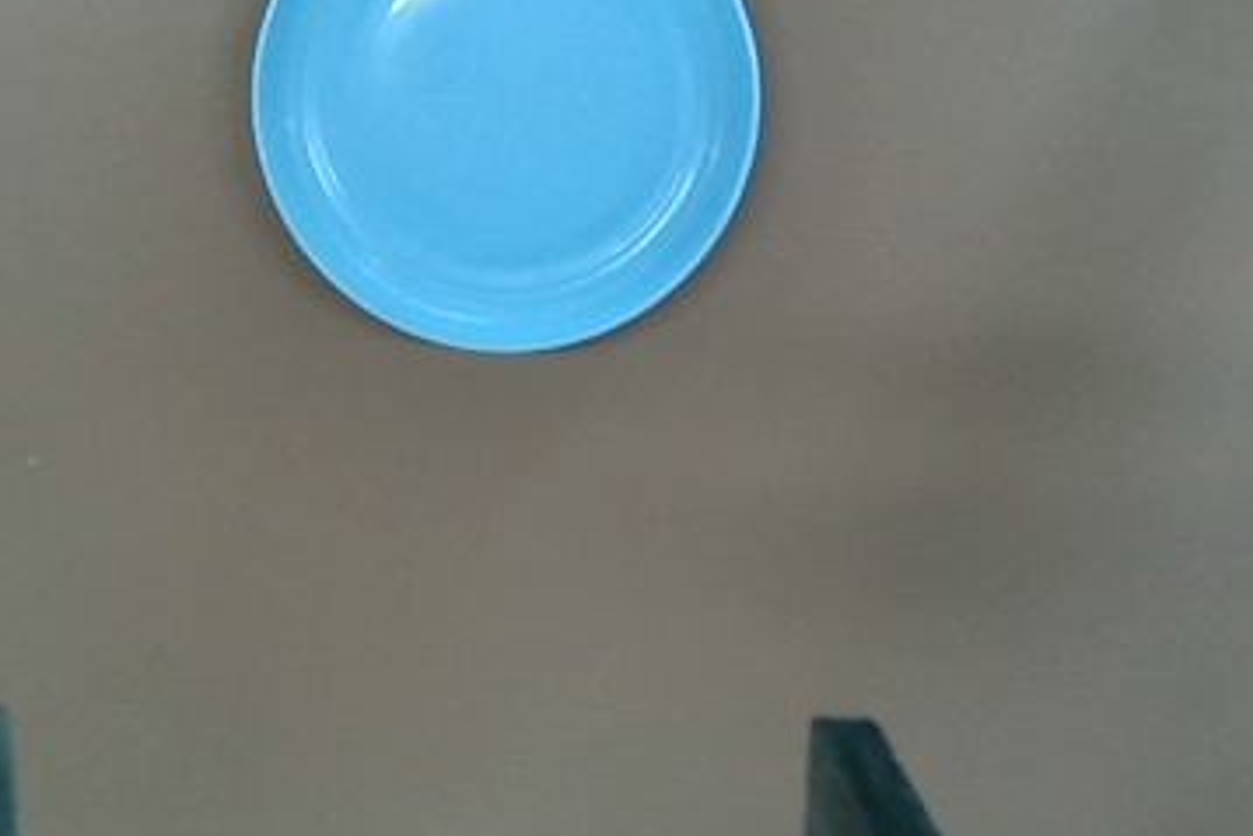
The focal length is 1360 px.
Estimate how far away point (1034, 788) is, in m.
0.597
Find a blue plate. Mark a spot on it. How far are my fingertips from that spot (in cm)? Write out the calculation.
Where the fingertips would meet: pixel (423, 750), depth ≈ 16.4 cm
Blue plate: pixel (509, 68), depth ≈ 54.7 cm
Ahead = object depth - fingertip depth = 54.7 - 16.4 = 38.3 cm
Right of the fingertips ≈ 0.9 cm
Down from the fingertips ≈ -13.6 cm
Distance = √(ahead² + right² + down²) = √(38.3² + 0.9² + (-13.6)²) = 40.7 cm
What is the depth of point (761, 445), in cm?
57.4
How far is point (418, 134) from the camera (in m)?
0.551
